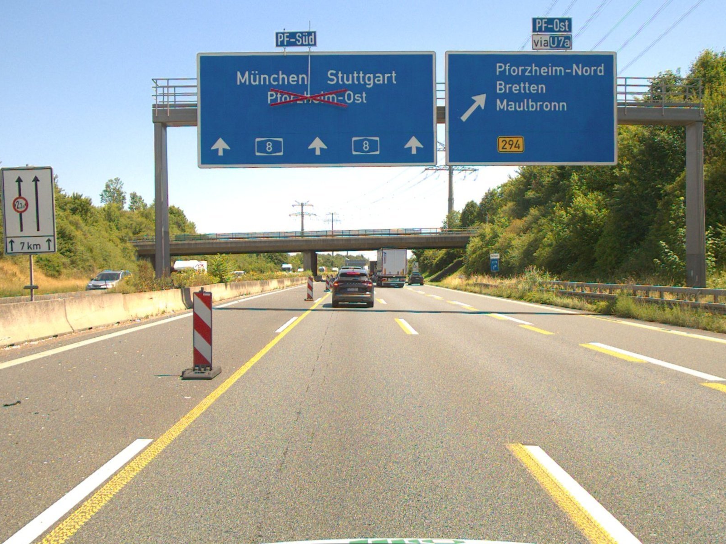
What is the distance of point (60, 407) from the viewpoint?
8293 millimetres

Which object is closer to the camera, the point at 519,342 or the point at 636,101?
the point at 519,342

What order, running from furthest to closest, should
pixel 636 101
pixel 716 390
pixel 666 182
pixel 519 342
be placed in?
pixel 666 182 → pixel 636 101 → pixel 519 342 → pixel 716 390

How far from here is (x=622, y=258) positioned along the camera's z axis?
143ft

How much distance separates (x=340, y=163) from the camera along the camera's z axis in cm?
2851

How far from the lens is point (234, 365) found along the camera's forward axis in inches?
472

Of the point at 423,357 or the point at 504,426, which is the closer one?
the point at 504,426

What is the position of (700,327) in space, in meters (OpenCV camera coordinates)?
(10.30, 1.60, 22.28)

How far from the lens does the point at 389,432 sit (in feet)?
23.2

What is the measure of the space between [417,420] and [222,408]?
2247mm

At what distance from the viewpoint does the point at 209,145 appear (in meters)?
28.4

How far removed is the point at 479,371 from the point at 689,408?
3614 mm

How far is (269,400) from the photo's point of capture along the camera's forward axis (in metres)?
8.71

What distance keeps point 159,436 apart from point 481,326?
597 inches

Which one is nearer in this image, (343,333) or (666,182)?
(343,333)

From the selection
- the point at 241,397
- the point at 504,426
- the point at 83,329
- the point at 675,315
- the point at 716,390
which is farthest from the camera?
the point at 675,315

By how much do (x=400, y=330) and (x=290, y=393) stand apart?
402 inches

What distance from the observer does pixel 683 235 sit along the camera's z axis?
102ft

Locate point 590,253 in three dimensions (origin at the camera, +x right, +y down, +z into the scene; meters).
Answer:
(15.23, -1.18, 48.91)

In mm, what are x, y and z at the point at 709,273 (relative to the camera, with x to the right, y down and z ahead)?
(15456, 39, 32548)

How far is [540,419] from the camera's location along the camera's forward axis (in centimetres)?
775

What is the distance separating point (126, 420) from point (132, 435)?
763 millimetres

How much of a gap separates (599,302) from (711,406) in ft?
77.2
